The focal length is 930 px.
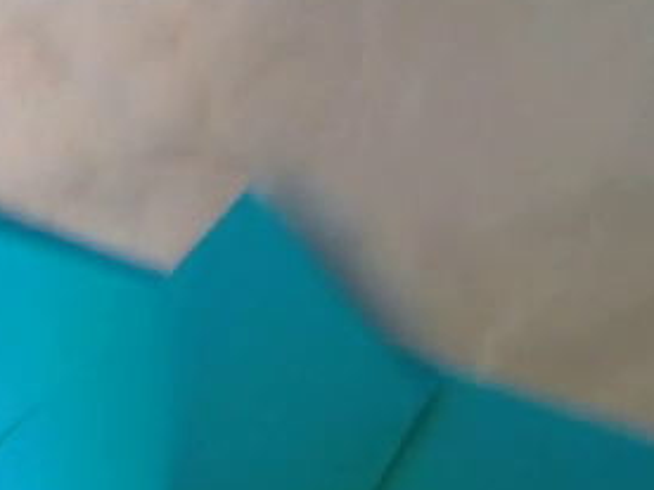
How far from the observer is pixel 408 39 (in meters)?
0.062

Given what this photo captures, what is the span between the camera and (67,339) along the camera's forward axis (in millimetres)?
89

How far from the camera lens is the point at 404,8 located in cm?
6.1

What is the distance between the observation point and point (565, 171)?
5.9cm

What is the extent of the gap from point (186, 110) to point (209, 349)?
0.020 meters

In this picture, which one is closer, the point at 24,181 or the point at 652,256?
the point at 652,256

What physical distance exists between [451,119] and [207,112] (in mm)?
20

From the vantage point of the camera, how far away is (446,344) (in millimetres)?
68

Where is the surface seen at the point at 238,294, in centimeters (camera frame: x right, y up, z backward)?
(-0.7, -0.4, -7.5)

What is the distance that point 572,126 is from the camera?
0.058 metres

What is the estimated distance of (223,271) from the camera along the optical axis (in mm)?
75

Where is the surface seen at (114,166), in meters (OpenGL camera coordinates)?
(-0.019, 0.007, -0.080)

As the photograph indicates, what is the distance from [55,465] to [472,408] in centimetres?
5.1

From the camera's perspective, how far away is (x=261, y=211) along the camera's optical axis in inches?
2.87

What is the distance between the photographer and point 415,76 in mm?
63

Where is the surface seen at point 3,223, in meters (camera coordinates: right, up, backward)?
(-0.033, 0.002, -0.091)

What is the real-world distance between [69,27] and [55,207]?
1.8 cm

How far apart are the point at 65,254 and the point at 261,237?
0.079 feet
